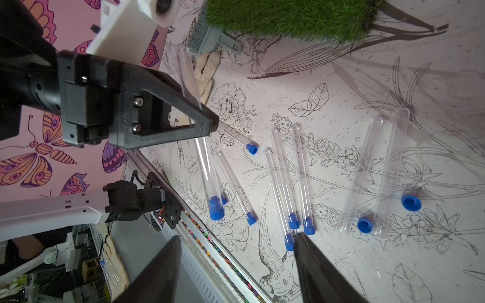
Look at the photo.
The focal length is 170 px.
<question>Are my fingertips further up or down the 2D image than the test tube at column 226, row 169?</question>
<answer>The fingertips are further down in the 2D image.</answer>
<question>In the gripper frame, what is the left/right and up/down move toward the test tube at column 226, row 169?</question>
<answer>To line the gripper up with the test tube at column 226, row 169 in its own frame, it should move 2.9 cm left and 11.8 cm down.</answer>
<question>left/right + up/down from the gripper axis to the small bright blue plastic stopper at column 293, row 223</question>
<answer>It's 8.6 cm right and 13.2 cm down in the gripper's frame.</answer>
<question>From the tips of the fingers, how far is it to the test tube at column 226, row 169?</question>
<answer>I estimate 28.0 cm.</answer>
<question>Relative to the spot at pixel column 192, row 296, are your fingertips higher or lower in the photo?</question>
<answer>In the photo, the fingertips appear higher than the spot at pixel column 192, row 296.</answer>
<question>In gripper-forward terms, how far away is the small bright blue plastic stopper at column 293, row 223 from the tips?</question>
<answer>Still 13.0 cm.</answer>
